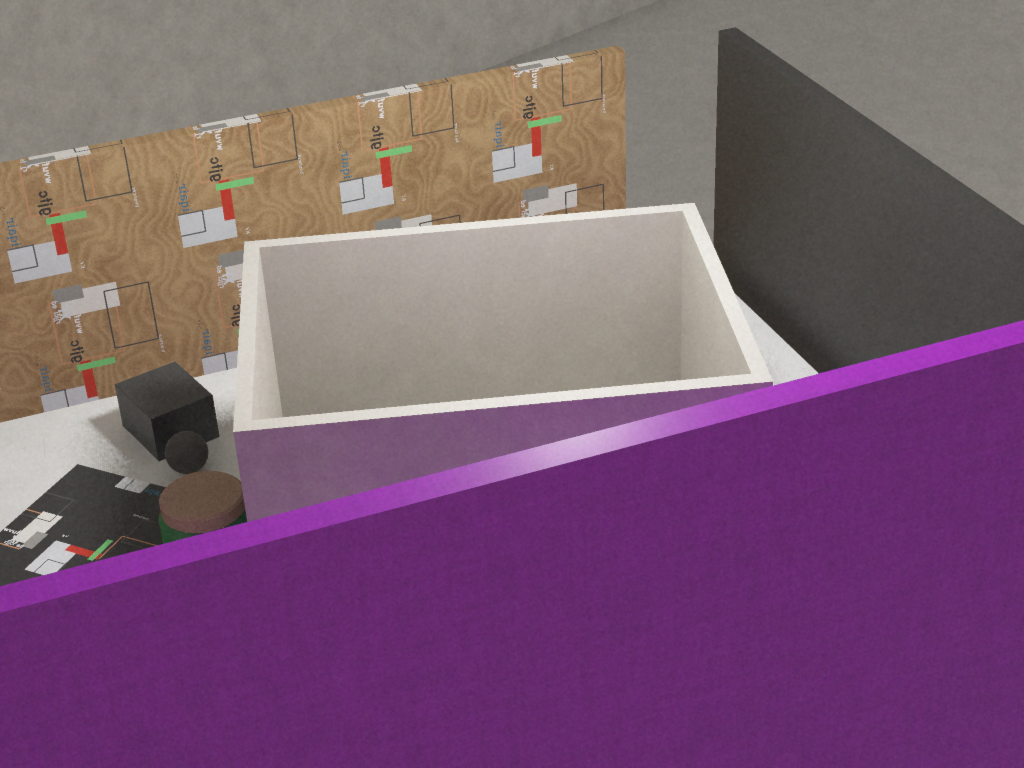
What is the Euclidean distance between pixel (450, 348) and the block located at (165, 407)? Use a full sentence.
The straight-line distance between pixel (450, 348) and the block located at (165, 407) is 27 cm.
Which has the larger distance to the camera, the ball located at (186, 452) or pixel (855, 671)? Use a full sentence.
For the ball located at (186, 452) versus pixel (855, 671), the deeper object is the ball located at (186, 452).
what depth is the block located at (165, 407) at
Use a full sentence.
The block located at (165, 407) lies at roughly 158 cm from the camera.
